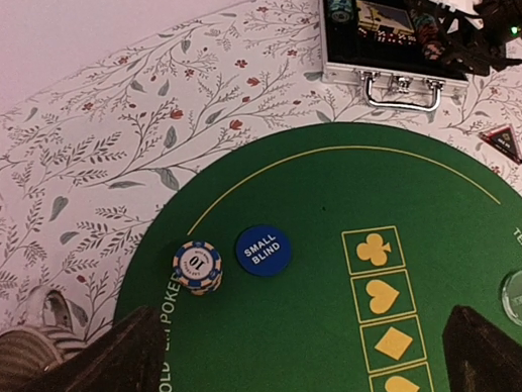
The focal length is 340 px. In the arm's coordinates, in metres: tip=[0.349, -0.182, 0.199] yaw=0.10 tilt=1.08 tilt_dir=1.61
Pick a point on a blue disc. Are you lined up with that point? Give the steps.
Blue disc: at (263, 249)
Going straight down, the gripper lands at: (279, 357)
Offset right in the picture ≈ -0.017 m
Offset up in the picture ≈ 0.095 m
Picture right, in the arm's axes = (cos(yaw), sin(yaw)) = (cos(0.10), sin(0.10)) = (0.995, 0.100)
Picture up, in the arm's axes = (-sin(yaw), cos(yaw)) = (-0.100, 0.995)
Move = offset right × picture right + offset up × picture up = -0.017 × (0.995, 0.100) + 0.095 × (-0.100, 0.995) = (-0.026, 0.093) m
New position = tip + move = (0.349, -0.182) + (-0.026, 0.093) = (0.323, -0.089) m
Distance to move = √((-0.026)² + 0.093²) = 0.097 m
Lined up (within 0.02 m)? 0.097 ≥ 0.02, so no
